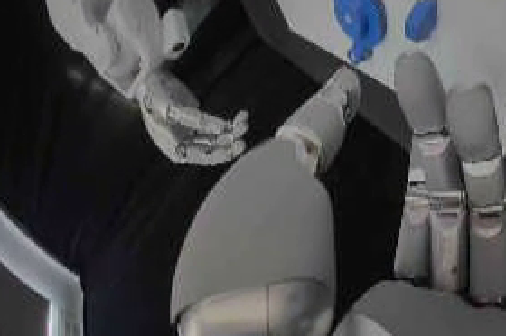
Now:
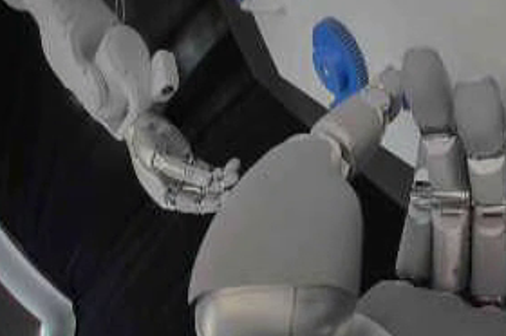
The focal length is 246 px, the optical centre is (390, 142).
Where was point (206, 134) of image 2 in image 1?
[210, 95]
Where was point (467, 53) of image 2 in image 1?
[483, 1]
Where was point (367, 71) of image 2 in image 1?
[387, 18]
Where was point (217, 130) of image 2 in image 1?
[221, 91]
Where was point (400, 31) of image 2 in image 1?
out of view
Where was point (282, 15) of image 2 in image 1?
out of view
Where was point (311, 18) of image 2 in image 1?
out of view
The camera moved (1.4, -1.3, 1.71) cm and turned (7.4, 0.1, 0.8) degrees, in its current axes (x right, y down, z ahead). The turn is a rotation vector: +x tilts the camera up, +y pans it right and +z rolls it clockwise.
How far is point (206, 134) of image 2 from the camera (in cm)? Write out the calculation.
Match in image 1: (210, 95)
Lens distortion: too large to triangulate
Depth ≈ 113.4 cm
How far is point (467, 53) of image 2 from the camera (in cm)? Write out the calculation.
Match in image 1: (483, 1)
Lens distortion: too large to triangulate
Depth ≈ 11.7 cm
